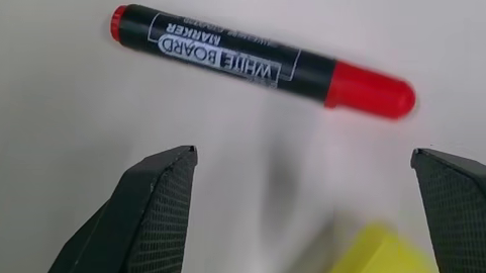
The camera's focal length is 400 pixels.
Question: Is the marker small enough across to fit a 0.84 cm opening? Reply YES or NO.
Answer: NO

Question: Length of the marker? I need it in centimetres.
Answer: 13.2

